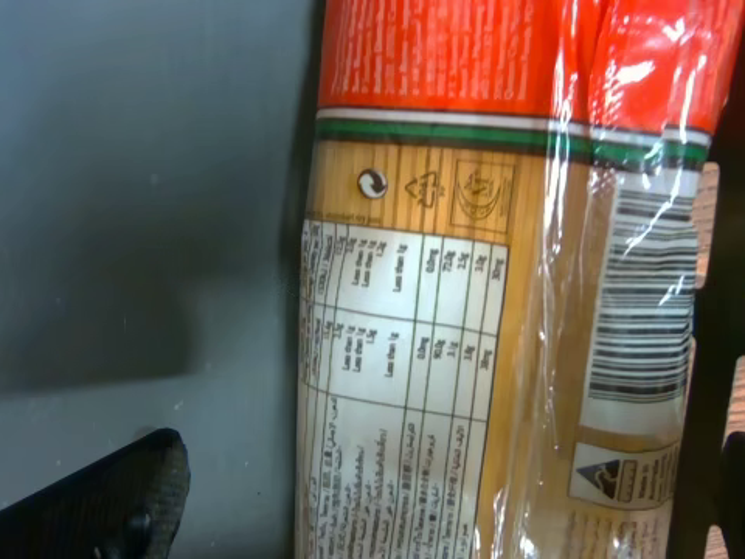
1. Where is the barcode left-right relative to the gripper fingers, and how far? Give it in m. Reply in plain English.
Maybe 0.033m right.
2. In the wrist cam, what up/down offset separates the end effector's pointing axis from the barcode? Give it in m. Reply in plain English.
A correction of 0.029m up.
